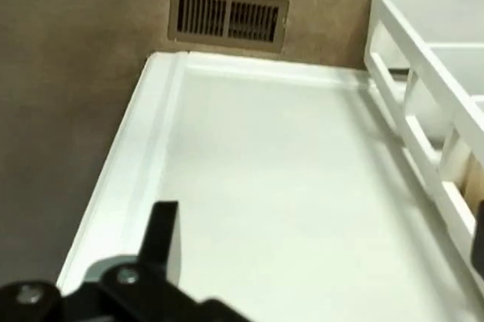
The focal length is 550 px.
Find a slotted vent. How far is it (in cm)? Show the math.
Location: (218, 18)
Edges: (170, 12), (284, 25)
Apparent size = √((284 − 170)² + (25 − 12)²) = 115 px
True size ≈ 28.1 cm
Distance from the camera = focal length × true size ÷ apparent size = 550 × 28.1 ÷ 115 = 134.4 cm
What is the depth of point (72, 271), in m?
0.67
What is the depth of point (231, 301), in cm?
67.2
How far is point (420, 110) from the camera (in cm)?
104.3
